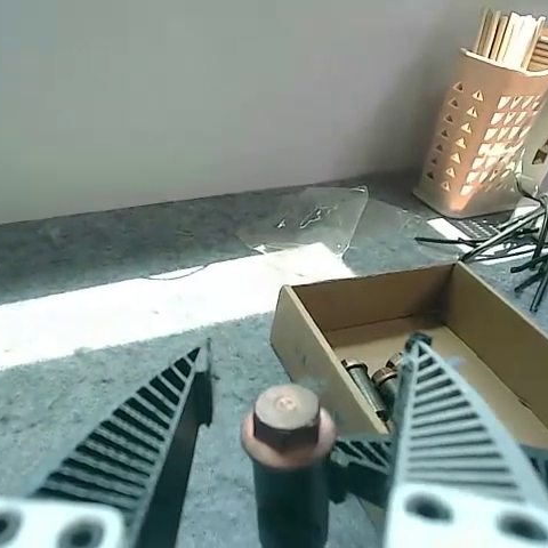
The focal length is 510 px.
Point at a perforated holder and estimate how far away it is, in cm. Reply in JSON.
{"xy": [491, 127], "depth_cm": 50.2}
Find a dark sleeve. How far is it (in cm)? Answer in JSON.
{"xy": [291, 502], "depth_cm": 11.5}
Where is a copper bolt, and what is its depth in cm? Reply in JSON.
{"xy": [285, 419], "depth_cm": 10.7}
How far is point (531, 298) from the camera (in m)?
0.452
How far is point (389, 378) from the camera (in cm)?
32.5
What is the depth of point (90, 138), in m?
0.442
